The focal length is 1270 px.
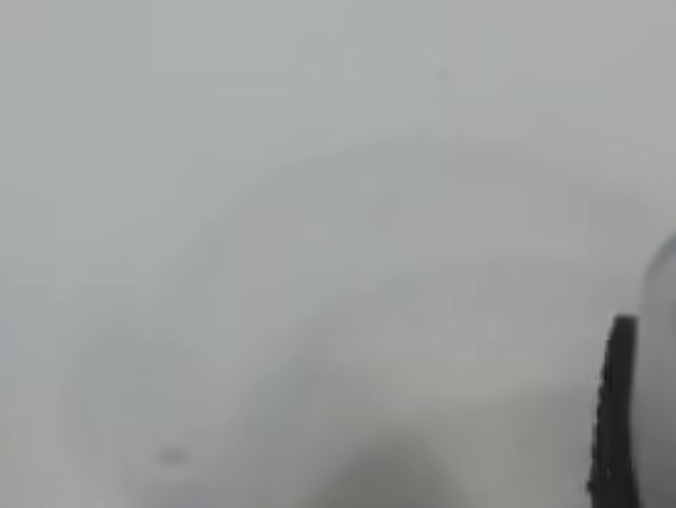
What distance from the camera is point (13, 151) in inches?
8.50

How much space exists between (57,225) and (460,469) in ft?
0.254

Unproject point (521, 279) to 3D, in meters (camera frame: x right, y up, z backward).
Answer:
(0.026, -0.004, -0.185)

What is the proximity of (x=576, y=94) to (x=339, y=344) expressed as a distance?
0.058m

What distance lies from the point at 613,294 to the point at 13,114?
0.353 ft

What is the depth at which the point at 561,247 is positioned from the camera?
18.7cm

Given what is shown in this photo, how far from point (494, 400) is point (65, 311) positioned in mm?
66

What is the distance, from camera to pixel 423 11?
0.221 metres

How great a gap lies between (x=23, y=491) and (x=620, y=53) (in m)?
0.114

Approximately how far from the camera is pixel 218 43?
225 mm

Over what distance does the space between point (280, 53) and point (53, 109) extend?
4.1cm

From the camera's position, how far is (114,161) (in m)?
0.211

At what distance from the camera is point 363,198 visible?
7.80 inches

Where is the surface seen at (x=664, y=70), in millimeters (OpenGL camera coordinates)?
(52, 29, -202)

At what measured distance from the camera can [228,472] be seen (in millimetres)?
174

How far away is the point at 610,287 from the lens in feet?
0.595

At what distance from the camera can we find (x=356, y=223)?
0.642 ft

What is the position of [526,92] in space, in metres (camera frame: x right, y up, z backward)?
(0.031, 0.026, -0.206)
